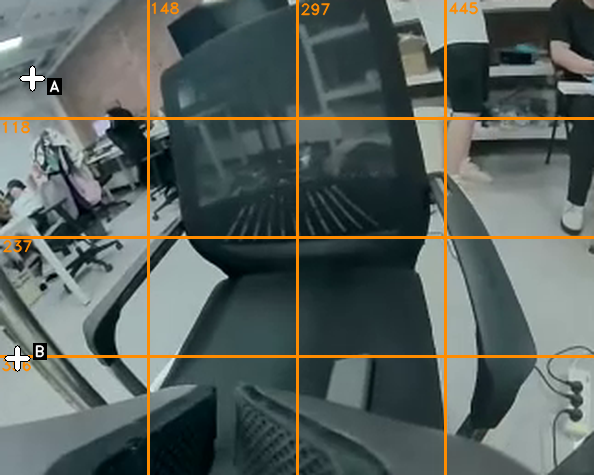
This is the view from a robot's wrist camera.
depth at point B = 130.1 centimetres
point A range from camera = 330.3 centimetres
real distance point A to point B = 523.2 centimetres
